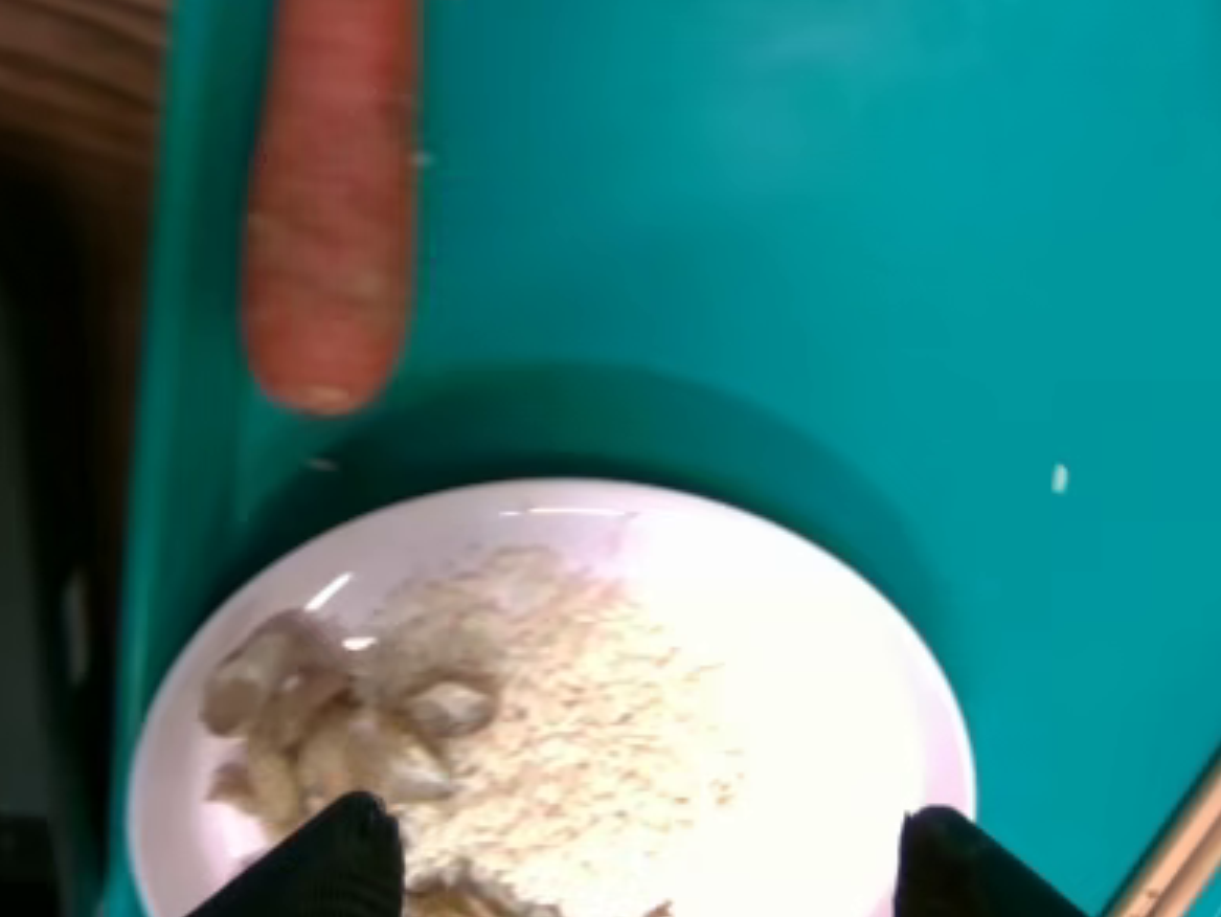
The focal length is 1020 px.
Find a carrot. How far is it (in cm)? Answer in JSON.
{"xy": [324, 315], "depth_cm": 16.9}
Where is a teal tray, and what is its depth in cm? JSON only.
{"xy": [940, 205], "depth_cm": 19.7}
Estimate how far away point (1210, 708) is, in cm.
25.2
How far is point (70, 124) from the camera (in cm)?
18.1
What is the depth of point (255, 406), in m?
0.202
